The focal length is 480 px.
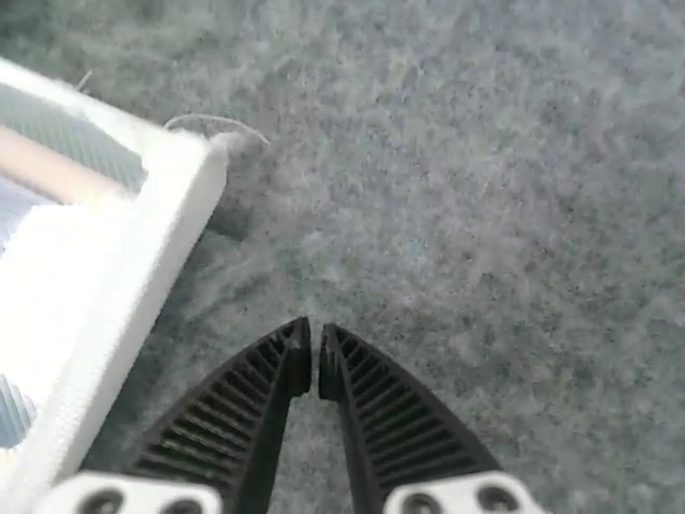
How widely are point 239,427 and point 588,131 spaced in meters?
0.148

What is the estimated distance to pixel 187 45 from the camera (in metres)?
0.172

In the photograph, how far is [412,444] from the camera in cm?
9.0

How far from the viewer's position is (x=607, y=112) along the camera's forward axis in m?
0.168

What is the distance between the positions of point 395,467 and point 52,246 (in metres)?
0.126

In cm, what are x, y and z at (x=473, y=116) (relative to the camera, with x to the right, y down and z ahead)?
(4.2, -4.9, 16.8)

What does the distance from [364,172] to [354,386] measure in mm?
81

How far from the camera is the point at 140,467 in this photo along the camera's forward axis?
0.271ft

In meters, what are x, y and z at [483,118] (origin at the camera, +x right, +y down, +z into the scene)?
(0.045, -0.048, 0.167)

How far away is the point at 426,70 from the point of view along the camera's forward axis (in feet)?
0.559

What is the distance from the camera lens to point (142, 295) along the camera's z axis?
0.457 feet

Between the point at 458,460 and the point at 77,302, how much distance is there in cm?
12.1

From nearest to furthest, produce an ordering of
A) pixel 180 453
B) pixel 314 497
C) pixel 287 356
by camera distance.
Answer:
pixel 180 453, pixel 287 356, pixel 314 497

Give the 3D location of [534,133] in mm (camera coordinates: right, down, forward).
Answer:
(63, -43, 167)

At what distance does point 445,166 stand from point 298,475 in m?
0.111

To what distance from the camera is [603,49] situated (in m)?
0.171

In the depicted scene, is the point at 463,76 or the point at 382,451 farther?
the point at 463,76

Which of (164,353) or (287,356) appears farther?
(164,353)

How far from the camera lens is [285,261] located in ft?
0.526

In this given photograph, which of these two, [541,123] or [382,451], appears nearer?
[382,451]

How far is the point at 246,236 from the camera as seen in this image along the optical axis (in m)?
0.162

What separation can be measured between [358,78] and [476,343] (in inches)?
3.91

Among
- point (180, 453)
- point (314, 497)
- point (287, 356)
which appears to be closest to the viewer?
point (180, 453)
